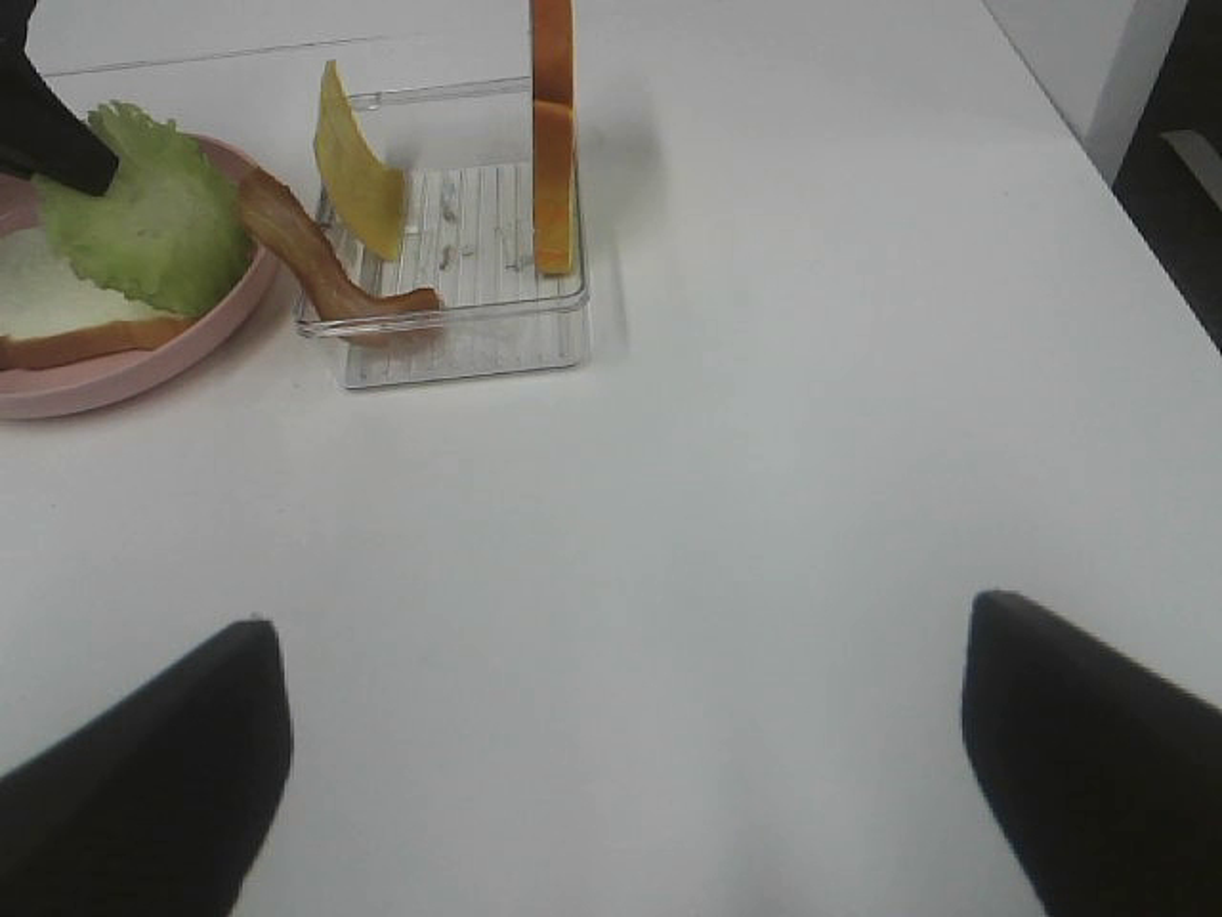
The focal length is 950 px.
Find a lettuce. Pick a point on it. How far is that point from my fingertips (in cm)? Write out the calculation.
Where the fingertips would meet: pixel (612, 671), depth ~ 12.0 cm
Lettuce: pixel (163, 239), depth ~ 46.9 cm
Ahead = object depth - fingertip depth = 46.9 - 12.0 = 34.9 cm
Right of the fingertips ~ -21.8 cm
Down from the fingertips ~ -12.1 cm
Distance = sqrt(ahead**2 + right**2 + down**2) = sqrt(34.9**2 + (-21.8)**2 + (-12.1)**2) = 42.9 cm
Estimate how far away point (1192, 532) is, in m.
0.381
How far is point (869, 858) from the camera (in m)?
0.312
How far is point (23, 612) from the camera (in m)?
0.399
